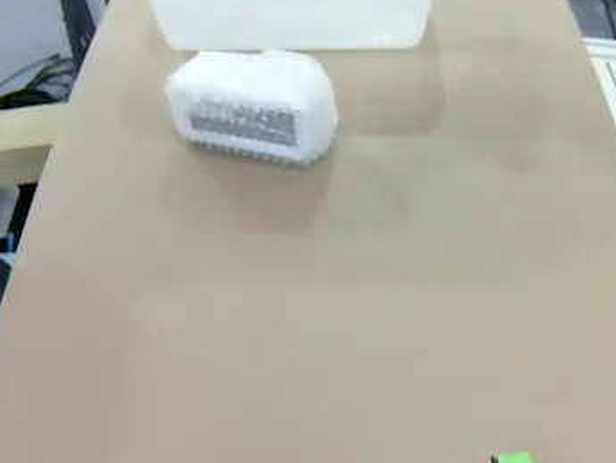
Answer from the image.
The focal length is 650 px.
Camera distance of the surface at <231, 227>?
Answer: approximately 57.7 centimeters
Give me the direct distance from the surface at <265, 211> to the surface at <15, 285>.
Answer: approximately 24.0 centimeters
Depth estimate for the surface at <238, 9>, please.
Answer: approximately 65.7 centimeters
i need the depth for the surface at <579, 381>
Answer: approximately 47.6 centimeters
